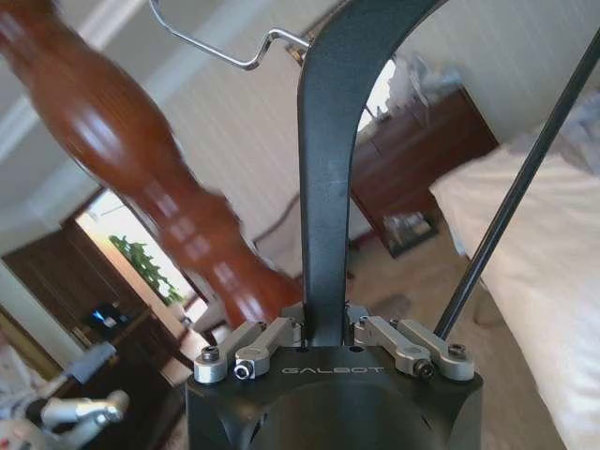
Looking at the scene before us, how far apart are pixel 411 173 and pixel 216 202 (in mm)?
2825

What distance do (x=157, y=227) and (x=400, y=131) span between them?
2802mm

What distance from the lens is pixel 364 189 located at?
3050mm

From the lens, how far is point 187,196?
0.979ft

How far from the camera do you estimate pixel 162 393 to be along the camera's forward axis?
3135 mm

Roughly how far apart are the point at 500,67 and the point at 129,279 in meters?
4.570

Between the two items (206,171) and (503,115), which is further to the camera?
(206,171)

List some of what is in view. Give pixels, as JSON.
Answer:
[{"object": "dark clothes hanger", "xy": [323, 187]}]

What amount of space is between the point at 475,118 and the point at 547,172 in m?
1.891

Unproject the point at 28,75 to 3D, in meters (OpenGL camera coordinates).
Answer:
(-0.192, 0.107, -0.255)

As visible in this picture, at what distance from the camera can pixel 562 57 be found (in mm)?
2916

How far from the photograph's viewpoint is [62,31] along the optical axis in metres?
0.261

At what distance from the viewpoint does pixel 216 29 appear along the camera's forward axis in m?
3.300

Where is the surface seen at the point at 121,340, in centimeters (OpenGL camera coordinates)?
(-133.0, -81.2, -267.4)

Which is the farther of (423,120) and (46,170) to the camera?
(46,170)

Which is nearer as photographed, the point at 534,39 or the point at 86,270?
the point at 534,39

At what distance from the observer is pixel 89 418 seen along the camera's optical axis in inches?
66.53

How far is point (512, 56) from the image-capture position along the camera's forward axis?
2974 mm
